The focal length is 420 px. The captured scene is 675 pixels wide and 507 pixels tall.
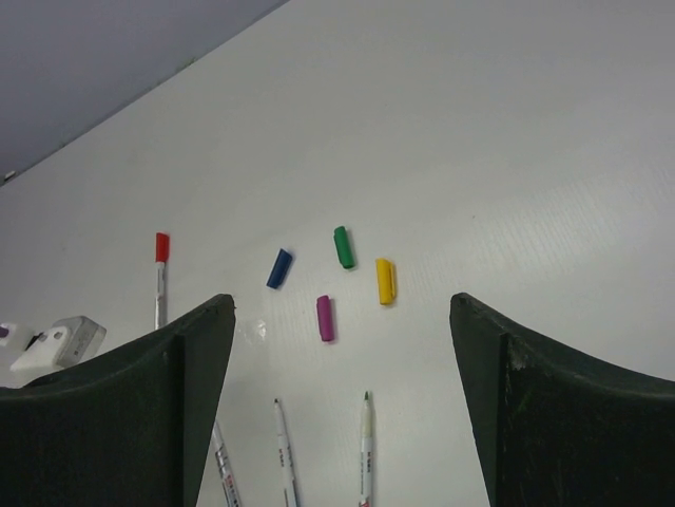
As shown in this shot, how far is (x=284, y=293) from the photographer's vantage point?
42.3cm

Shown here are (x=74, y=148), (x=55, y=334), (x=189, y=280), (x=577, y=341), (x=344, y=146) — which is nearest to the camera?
(x=577, y=341)

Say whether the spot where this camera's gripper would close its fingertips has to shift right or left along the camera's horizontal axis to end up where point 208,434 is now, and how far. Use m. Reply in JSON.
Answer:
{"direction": "left", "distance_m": 0.039}

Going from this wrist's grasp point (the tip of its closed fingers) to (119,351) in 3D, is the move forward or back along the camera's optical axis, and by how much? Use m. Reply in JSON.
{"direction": "back", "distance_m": 0.055}

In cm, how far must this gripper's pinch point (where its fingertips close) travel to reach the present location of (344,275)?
25.0

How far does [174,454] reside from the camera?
0.322ft

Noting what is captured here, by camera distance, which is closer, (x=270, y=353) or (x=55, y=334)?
(x=55, y=334)

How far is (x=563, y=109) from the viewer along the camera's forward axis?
35.3cm

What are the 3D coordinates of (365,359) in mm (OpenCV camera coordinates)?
(18, 88, 363)

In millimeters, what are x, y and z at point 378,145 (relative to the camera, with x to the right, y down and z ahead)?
(35, -118, 428)

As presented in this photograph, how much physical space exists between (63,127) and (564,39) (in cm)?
79.2

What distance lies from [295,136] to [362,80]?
9.8cm

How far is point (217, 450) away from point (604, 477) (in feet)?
1.305

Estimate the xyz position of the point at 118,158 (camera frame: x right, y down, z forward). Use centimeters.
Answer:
(-35.4, -15.7, 64.3)

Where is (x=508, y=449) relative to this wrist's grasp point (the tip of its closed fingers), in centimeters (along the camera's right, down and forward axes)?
(4.0, 3.0, -5.1)

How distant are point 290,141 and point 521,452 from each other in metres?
0.447

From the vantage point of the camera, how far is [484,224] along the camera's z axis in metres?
0.353

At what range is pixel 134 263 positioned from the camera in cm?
54.4

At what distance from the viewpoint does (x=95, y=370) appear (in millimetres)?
82

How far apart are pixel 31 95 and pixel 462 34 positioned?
0.681 m

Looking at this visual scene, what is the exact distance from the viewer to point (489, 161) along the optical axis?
368 mm

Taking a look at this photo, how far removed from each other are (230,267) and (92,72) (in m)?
0.449

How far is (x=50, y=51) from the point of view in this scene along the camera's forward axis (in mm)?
609

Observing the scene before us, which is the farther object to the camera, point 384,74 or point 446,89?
point 384,74

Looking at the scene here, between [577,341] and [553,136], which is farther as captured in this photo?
[553,136]

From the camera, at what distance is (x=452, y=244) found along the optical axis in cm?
36.0

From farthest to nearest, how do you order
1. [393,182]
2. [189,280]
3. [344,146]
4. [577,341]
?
1. [189,280]
2. [344,146]
3. [393,182]
4. [577,341]
